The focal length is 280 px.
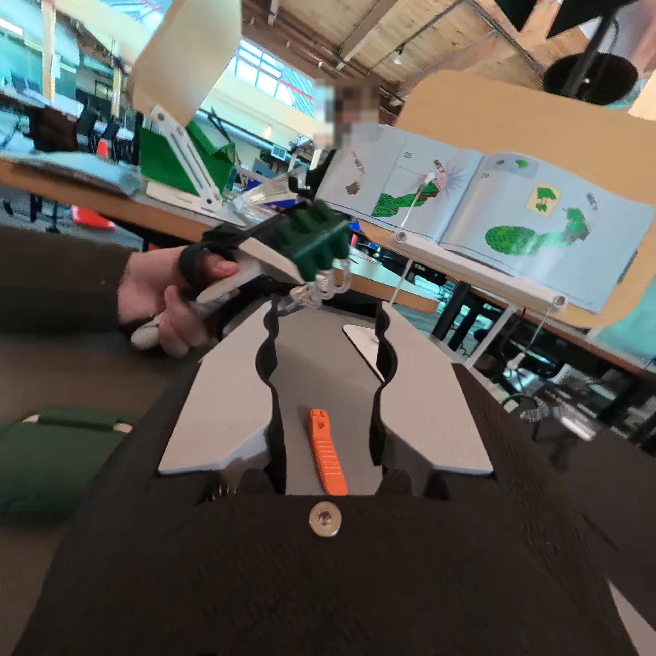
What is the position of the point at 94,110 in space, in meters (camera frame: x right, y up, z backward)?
(-2.738, 2.550, -3.227)

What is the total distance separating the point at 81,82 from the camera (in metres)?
4.50

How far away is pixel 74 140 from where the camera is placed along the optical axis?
3.09 m

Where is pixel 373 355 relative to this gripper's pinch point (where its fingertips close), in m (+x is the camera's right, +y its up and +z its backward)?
(0.067, -0.054, -0.247)

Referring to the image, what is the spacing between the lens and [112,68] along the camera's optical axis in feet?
15.12

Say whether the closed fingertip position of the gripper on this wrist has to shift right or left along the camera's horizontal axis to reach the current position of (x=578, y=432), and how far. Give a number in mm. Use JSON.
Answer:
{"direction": "right", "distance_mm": 303}

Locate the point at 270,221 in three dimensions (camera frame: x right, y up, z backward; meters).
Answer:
(-0.062, 0.115, -0.296)

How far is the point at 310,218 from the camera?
0.322 feet

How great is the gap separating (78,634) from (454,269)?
0.38 m

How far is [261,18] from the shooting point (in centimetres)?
448.0

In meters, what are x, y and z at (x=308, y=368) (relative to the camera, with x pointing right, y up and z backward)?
(-0.023, -0.046, -0.311)

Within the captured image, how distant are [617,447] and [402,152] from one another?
16.98 inches

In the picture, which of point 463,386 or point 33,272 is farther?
point 33,272

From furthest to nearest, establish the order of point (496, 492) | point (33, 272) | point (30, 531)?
1. point (33, 272)
2. point (30, 531)
3. point (496, 492)

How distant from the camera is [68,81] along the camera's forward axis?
441.5 centimetres

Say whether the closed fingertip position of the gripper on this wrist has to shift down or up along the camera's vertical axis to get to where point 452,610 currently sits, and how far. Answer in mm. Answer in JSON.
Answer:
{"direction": "down", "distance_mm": 55}

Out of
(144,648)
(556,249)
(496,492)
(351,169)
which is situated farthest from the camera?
(351,169)

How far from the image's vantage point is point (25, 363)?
18.5 centimetres

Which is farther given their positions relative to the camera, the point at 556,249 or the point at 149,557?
the point at 556,249

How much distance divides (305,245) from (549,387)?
1.435 feet

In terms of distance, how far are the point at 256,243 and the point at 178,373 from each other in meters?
0.13

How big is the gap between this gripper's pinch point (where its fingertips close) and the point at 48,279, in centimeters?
20.6

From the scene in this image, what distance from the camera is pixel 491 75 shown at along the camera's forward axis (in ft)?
13.24

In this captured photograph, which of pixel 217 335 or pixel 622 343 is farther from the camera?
pixel 622 343

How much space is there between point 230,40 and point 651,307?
13.286 feet

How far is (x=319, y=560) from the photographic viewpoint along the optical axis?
0.04m

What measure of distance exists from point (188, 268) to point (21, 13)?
719.6 cm
